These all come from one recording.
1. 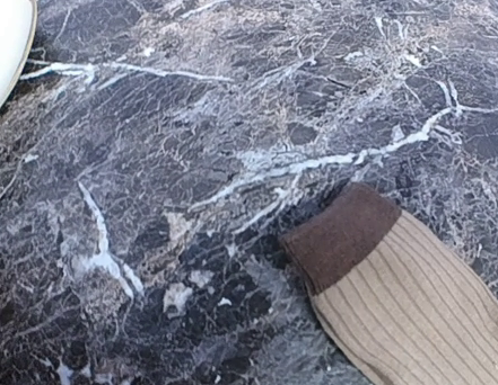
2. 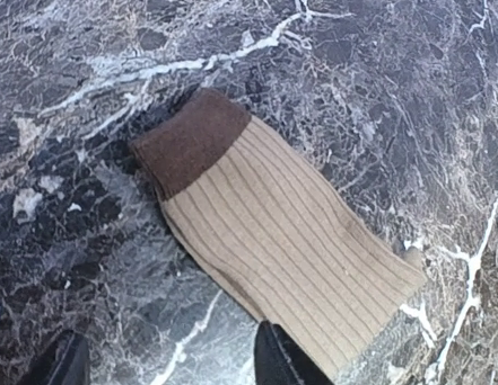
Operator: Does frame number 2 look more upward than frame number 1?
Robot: no
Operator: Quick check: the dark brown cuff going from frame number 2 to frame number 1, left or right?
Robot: right
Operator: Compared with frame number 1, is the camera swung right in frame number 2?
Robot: yes
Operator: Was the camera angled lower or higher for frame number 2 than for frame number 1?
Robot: lower
